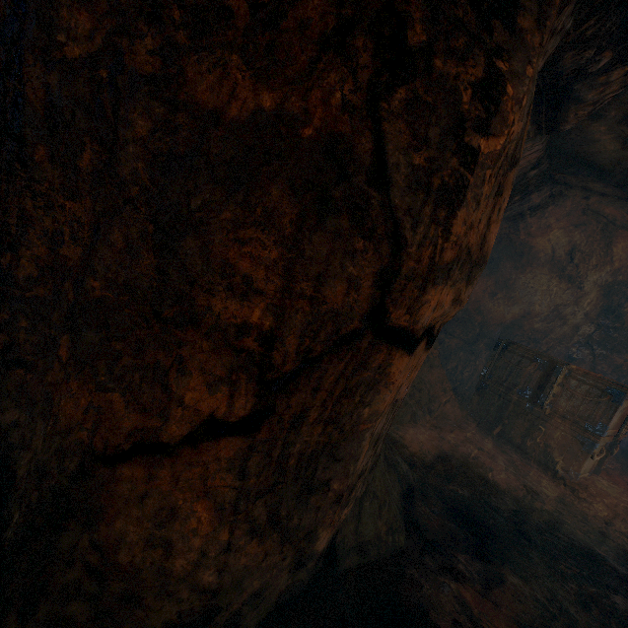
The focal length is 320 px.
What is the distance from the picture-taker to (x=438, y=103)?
122 centimetres

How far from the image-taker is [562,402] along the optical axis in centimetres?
556

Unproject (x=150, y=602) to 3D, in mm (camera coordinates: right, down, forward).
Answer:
(-620, 1094, 1191)

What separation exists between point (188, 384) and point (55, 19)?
67.7 inches

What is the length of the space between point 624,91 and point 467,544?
558 centimetres

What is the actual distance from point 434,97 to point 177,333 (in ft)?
4.56

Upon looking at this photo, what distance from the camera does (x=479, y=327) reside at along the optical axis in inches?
360

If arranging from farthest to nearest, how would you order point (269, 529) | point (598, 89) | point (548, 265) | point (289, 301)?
1. point (548, 265)
2. point (598, 89)
3. point (269, 529)
4. point (289, 301)

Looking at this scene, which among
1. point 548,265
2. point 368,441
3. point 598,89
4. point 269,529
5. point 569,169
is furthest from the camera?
point 548,265

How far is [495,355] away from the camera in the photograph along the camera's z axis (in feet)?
21.2

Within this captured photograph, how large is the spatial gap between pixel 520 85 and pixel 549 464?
6315mm

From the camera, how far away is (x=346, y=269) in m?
1.24

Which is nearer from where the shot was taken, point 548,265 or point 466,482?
point 466,482

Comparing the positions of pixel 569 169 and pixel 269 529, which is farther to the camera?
pixel 569 169

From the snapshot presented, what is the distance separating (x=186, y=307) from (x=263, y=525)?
3.41 feet

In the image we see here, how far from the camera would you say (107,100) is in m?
1.41

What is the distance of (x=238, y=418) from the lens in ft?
4.16

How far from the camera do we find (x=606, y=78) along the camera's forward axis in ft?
11.0

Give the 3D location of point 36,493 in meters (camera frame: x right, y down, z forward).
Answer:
(-1.17, 0.76, 1.33)

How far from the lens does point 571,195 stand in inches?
277

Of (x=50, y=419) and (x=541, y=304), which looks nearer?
(x=50, y=419)

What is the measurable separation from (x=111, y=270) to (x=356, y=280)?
1.14 meters

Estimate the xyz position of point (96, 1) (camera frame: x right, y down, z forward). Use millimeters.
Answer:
(-934, -1338, 1353)
